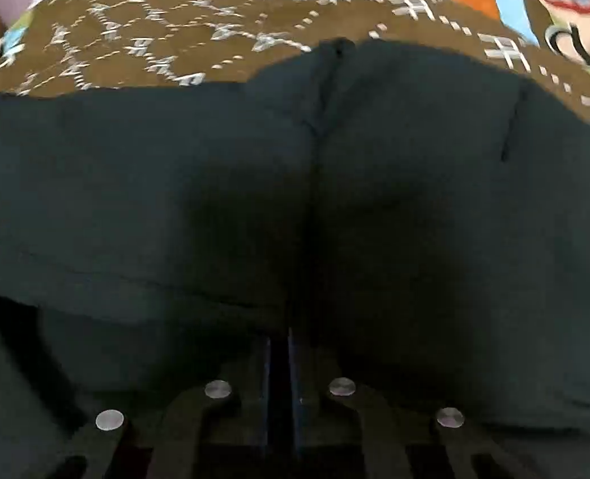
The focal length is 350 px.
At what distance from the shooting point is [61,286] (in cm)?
9.9

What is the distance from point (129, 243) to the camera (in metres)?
0.11

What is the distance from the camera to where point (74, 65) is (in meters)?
0.27

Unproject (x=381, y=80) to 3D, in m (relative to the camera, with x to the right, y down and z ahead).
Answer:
(0.036, -0.065, 0.129)

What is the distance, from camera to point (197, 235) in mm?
114

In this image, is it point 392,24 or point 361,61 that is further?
point 392,24

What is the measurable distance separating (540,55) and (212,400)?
9.64 inches

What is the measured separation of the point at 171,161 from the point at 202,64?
155 mm

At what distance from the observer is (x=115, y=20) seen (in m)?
0.37

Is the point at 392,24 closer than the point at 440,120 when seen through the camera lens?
No

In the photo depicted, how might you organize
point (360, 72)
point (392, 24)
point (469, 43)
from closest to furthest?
point (360, 72) → point (469, 43) → point (392, 24)

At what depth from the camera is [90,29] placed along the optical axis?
0.36 meters

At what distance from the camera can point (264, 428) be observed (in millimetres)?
71

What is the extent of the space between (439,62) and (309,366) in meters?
0.12

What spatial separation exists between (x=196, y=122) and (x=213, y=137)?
1.1 cm

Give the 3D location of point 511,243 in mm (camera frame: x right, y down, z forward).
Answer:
(71, 2, 98)

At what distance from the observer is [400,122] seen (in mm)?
120

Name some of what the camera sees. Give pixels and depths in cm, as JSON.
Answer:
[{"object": "garment", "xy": [225, 189], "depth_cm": 11.9}]
